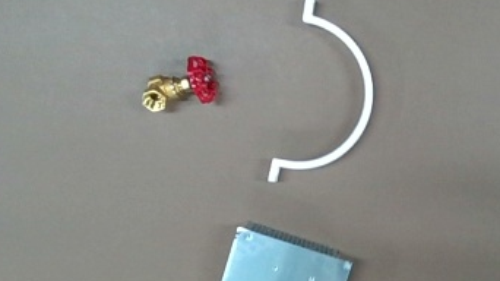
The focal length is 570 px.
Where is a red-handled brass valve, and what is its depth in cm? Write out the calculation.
Pixel: (165, 88)
Edge pixels: (146, 88), (215, 77)
Span in pixels = sqrt((215 - 146)**2 + (88 - 77)**2) = 70 px
True span ~ 7.5 cm
Depth = focal length * true span / span in pixels = 570 * 7.5 / 70 = 61.1 cm
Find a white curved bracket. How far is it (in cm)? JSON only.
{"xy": [309, 18], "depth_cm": 59.1}
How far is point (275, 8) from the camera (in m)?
0.607
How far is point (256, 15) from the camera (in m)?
0.609
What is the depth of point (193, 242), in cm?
65.4
